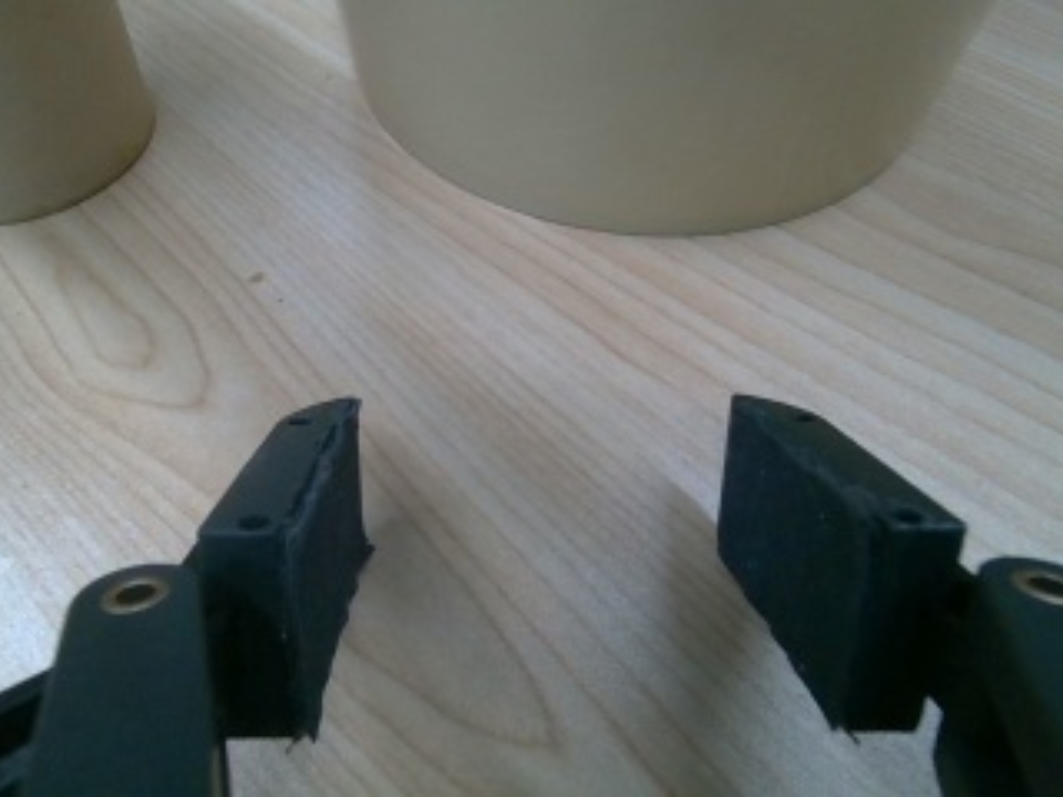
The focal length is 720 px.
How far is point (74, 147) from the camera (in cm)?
13.7
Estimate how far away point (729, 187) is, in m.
0.130
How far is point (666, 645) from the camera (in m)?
0.100
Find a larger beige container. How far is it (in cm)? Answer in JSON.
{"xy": [626, 114], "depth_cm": 11.8}
